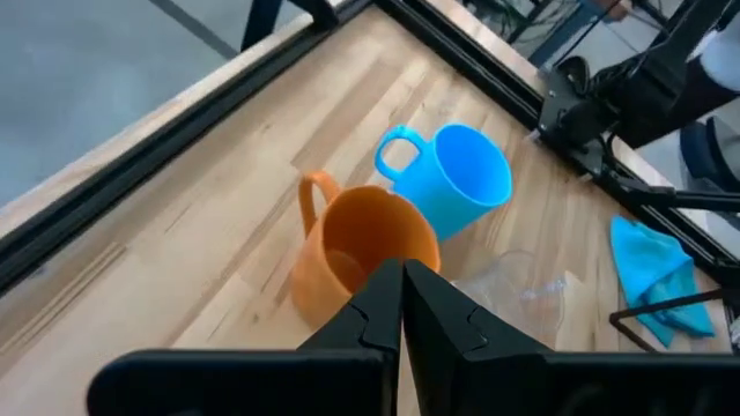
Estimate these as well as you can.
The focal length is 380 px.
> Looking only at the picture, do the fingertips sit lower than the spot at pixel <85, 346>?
No.
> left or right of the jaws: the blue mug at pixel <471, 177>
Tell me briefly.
Right!
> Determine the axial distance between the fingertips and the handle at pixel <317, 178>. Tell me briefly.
Looks like 163 mm.
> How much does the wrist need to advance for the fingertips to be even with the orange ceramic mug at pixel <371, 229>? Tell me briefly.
184 mm or so.
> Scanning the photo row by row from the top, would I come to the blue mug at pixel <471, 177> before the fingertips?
Yes.
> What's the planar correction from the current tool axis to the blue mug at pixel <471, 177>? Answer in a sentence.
Aligning the claw with the blue mug at pixel <471, 177> in gripper coordinates takes 89 mm to the right and 42 mm down.
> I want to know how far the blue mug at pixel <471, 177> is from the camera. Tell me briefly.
Looks like 379 mm.
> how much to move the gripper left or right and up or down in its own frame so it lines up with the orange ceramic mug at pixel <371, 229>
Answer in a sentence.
It's 11 mm to the left and 62 mm down in the gripper's frame.
